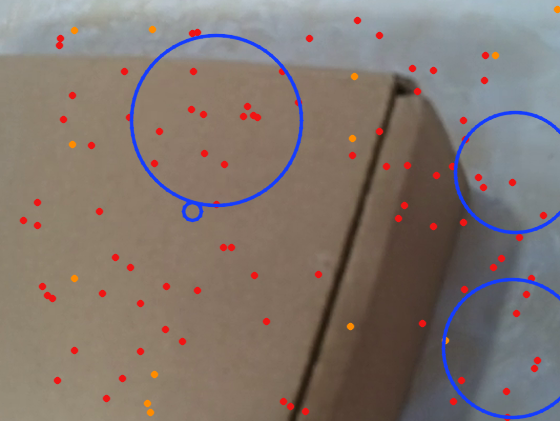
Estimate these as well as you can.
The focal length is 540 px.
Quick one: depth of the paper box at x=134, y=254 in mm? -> 115
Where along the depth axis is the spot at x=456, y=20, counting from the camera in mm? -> 157
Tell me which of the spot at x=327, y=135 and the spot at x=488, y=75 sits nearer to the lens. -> spot at x=327, y=135
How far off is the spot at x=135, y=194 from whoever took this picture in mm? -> 120
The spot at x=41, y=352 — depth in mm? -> 118
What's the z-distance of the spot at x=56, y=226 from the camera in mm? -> 127
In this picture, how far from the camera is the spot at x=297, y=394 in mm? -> 92
